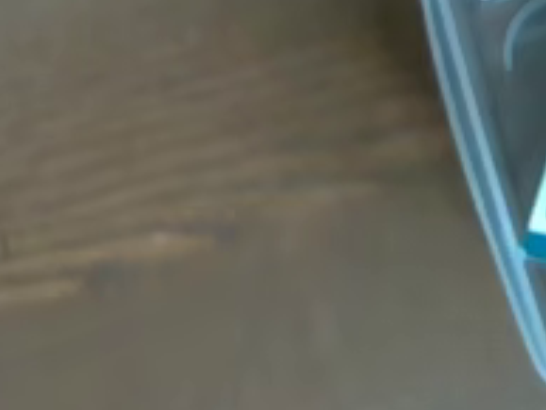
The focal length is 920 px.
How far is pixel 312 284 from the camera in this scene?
1.252 ft

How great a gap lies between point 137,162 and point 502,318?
17.2 centimetres

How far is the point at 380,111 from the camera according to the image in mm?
388

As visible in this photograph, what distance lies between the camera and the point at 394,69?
0.390 meters

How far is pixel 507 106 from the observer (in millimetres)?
373

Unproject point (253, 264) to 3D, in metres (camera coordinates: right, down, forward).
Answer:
(-0.007, 0.024, 0.391)

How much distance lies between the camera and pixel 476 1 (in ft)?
1.264

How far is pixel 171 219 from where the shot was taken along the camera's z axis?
1.333 feet

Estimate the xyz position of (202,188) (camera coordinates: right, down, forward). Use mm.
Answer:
(-29, -8, 405)

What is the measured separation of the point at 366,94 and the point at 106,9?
0.431 ft

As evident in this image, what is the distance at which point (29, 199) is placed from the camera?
16.85 inches

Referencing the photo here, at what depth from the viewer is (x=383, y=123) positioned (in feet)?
1.269

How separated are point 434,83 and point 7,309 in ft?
0.681

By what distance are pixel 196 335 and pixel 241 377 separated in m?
0.026

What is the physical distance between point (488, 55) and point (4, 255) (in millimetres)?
228

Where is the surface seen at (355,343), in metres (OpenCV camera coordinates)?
(0.034, 0.055, 0.372)

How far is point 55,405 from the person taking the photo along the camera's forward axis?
1.324 ft

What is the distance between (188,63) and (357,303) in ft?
0.438
